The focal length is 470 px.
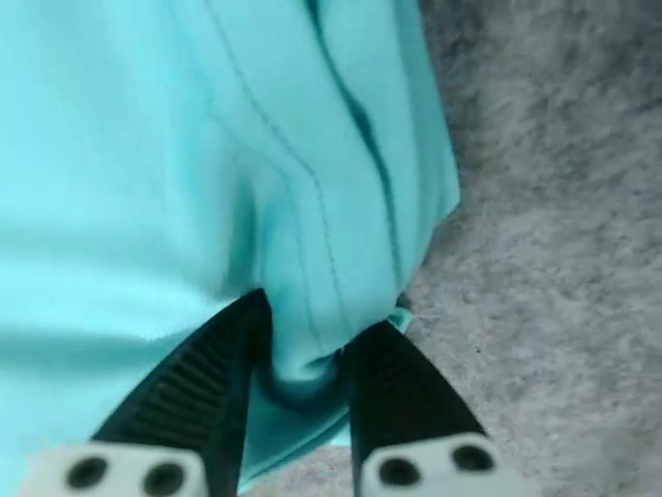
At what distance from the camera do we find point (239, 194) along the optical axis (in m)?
0.119

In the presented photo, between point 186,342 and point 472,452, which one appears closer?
point 472,452

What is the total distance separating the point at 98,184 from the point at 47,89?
2.4cm

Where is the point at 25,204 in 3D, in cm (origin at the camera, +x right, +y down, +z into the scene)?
(-7.7, -1.0, 12.1)

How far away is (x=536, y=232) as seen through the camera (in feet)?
0.426

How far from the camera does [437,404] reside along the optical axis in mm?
91

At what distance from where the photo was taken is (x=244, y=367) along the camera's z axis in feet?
0.348

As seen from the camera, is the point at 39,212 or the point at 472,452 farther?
the point at 39,212

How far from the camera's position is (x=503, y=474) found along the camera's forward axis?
74 mm

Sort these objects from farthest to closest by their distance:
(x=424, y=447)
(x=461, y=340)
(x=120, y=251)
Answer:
(x=461, y=340), (x=120, y=251), (x=424, y=447)

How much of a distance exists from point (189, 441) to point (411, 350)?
0.167ft

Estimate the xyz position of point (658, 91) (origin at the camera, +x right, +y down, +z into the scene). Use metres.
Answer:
(0.078, -0.035, 0.109)

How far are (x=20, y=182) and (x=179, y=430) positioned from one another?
0.256ft

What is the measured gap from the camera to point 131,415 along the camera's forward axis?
0.281 feet

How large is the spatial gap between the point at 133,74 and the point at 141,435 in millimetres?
76

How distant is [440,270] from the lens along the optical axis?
0.454 ft

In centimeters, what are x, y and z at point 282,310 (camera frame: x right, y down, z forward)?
(-1.1, 1.7, 12.0)

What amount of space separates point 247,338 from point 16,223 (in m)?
0.069

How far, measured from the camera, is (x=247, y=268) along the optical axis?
0.430 ft

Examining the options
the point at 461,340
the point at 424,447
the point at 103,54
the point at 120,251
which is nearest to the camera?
the point at 424,447

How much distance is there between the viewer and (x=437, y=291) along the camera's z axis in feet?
0.466

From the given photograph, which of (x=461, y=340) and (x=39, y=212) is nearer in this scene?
(x=39, y=212)
